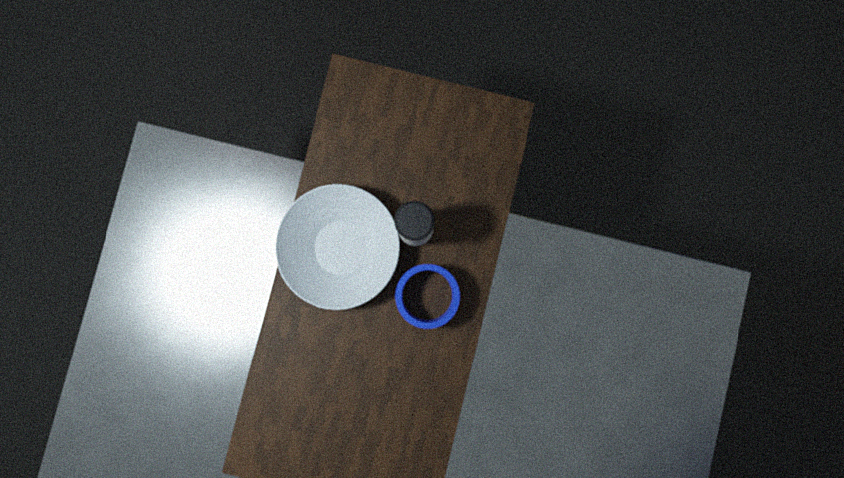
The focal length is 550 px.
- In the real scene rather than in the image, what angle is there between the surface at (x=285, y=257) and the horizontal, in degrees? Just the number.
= 43
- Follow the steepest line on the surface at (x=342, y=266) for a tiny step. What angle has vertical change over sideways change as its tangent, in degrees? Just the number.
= 0
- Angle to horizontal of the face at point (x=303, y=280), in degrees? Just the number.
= 41
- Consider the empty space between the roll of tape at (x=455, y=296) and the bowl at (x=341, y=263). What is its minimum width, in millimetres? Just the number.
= 14
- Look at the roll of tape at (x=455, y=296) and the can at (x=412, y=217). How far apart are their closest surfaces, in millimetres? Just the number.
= 30
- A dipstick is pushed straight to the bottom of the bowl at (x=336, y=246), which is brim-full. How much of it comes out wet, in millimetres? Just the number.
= 41
